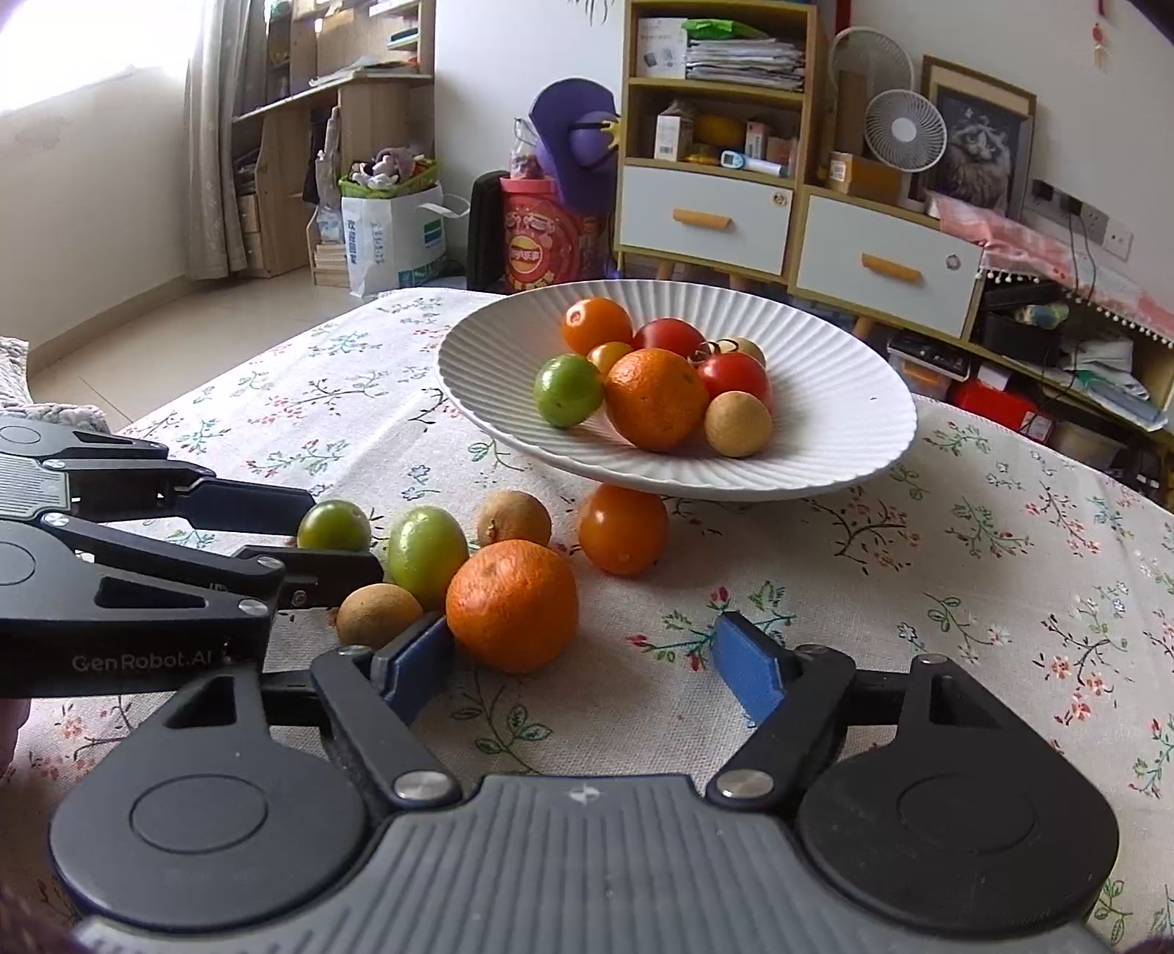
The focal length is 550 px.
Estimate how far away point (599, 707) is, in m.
0.132
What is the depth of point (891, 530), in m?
0.190
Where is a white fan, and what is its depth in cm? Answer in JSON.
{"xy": [902, 124], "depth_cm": 72.2}
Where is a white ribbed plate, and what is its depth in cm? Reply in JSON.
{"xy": [845, 419], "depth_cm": 20.4}
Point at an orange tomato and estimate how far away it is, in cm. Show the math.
Pixel: (621, 525)
Edge pixels: (579, 522), (666, 541)
Apparent size = √((666 - 579)² + (541 - 522)²) = 89 px
Actual size ≈ 2.7 cm
Distance from the camera = focal length × actual size / apparent size = 550 × 2.7 / 89 = 16.7 cm
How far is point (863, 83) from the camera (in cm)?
71.8
